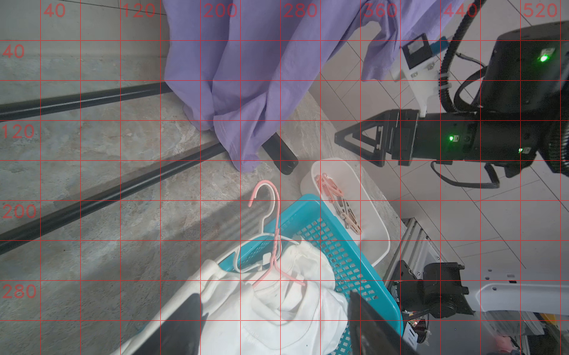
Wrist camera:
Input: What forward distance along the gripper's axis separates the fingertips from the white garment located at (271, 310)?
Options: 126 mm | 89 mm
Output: 89 mm
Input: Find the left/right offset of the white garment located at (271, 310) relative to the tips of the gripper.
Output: 7 mm left
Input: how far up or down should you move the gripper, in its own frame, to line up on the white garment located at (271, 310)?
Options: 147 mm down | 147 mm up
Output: 147 mm down
